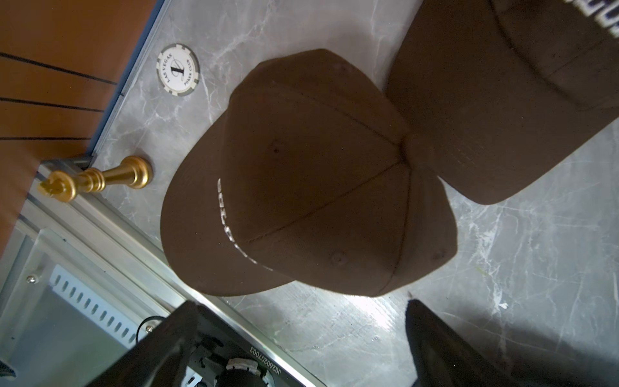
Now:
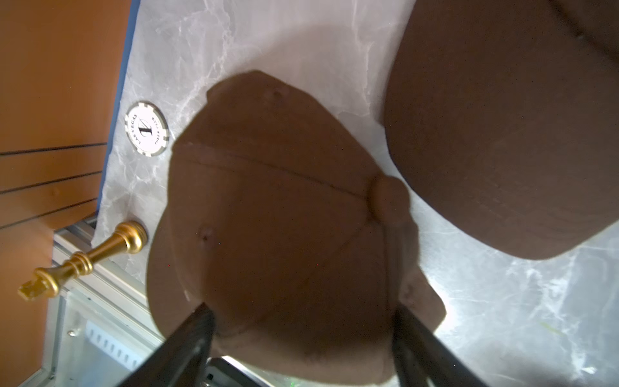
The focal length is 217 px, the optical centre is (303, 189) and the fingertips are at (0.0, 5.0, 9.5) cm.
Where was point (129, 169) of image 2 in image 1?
[150, 105]
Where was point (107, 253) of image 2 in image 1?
[116, 179]
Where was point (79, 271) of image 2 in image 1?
[92, 185]
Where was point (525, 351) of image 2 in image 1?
[464, 290]
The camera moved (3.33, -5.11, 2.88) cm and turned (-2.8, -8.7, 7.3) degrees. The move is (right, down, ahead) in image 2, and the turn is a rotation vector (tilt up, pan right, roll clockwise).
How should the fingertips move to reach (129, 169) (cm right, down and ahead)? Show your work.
Same point in image 1: (150, 105)
Lens distortion: small
Without the rotation = (150, 105) rotated by (2.8, 8.7, -7.3) degrees = (184, 118)
Parallax in x = 184 - 129 = 55 px
Pixels from centre = 184 - 303 = -119 px
Depth = (focal length · move right - pixels from centre · move ahead) / parallax = (217 · 3.33 - (-119) · 2.88) / 55 = (722.61 - (-342.72)) / 55 = 1065.33 / 55 = 19.4 cm
Right of the camera = (x - centre x) · depth / focal length = (129 - 303) · 19.4 / 217 = -15.6 cm
Down from the camera = (y - centre y) · depth / focal length = (169 - 189) · 19.4 / 217 = -1.8 cm
From the fingertips = (right, down, depth) - fingertips = (-15.6, -1.8, 19.4) - (0.0, 5.0, 9.5) = (-15.6, -6.8, 9.9) cm
If I closed now, would that point be between the fingertips? no
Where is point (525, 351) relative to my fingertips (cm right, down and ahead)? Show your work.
Same point in image 1: (464, 290)
Lens distortion: small
Without the rotation = (464, 290) rotated by (2.8, 8.7, -7.3) degrees = (531, 265)
Parallax in y = 265 - 351 = -86 px
Pixels from centre = 265 - 189 = 76 px
Depth = (focal length · move down - pixels from centre · move ahead) / parallax = (217 · (-5.11) - 76 · 2.88) / (-86) = (-1108.87 - 218.88) / (-86) = -1327.75 / (-86) = 15.4 cm
Right of the camera ≈ 15.9 cm
Down from the camera ≈ 10.7 cm
From the fingertips = (right, down, depth) - fingertips = (15.9, 10.7, 15.4) - (0.0, 5.0, 9.5) = (15.9, 5.7, 5.9) cm
If I closed now, would that point be between the fingertips? no
